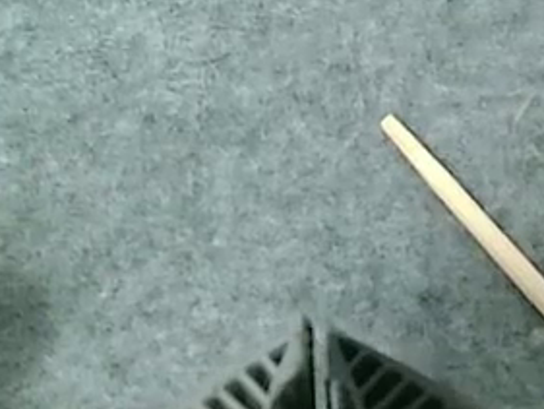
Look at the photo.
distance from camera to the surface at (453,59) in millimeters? 200
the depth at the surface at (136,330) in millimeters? 192
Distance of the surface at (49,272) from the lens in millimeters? 198
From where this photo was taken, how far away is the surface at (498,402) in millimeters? 177
